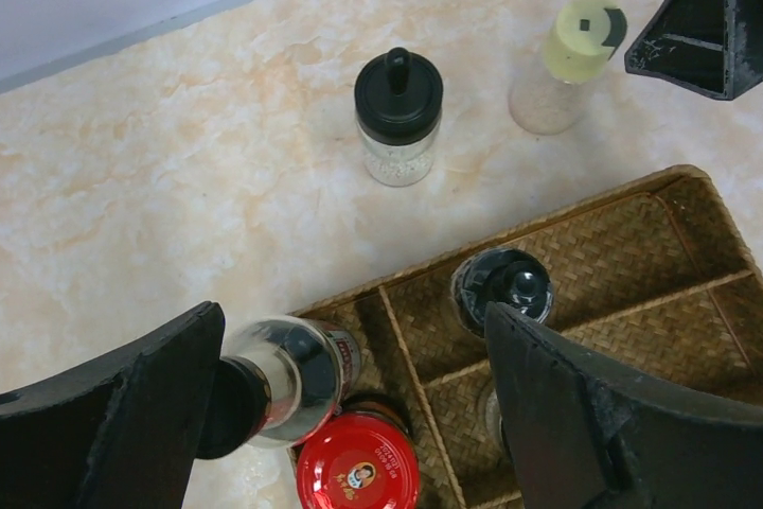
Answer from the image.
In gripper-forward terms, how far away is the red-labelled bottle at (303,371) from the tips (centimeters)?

1.3 centimeters

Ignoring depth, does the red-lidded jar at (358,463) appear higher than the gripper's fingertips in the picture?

No

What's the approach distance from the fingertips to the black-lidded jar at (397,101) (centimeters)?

20.1 centimeters

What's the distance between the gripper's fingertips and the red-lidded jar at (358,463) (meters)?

0.130 meters

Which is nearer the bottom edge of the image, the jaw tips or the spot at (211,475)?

The spot at (211,475)

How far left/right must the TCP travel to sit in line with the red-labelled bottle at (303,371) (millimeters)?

Left by 22 millimeters

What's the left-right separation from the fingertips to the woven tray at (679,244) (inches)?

Right by 10.8 inches

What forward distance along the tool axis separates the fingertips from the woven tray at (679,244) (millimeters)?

170 millimeters

